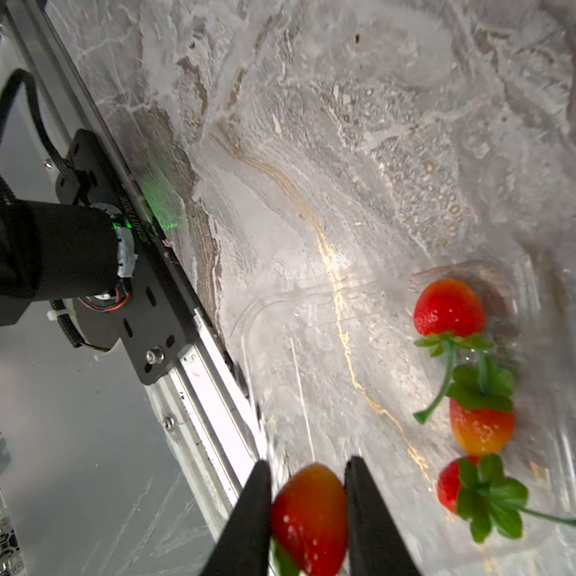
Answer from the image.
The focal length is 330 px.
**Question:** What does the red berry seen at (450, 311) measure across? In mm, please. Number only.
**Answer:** 26

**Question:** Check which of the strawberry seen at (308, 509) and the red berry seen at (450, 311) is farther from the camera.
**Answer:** red berry

